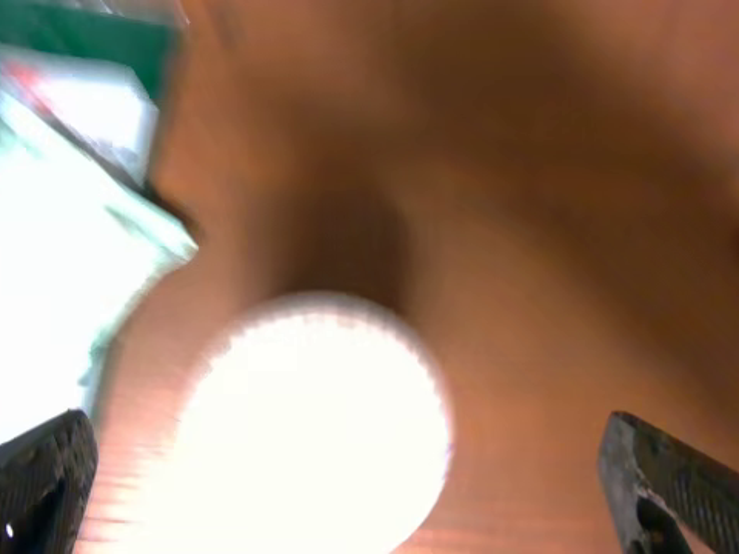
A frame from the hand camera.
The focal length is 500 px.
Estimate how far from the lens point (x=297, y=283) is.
approx. 24 cm
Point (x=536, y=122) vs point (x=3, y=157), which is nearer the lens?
point (x=3, y=157)
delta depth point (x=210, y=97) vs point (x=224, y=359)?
approx. 8 cm
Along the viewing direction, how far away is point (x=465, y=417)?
approx. 24 cm
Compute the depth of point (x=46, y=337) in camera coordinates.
approx. 21 cm
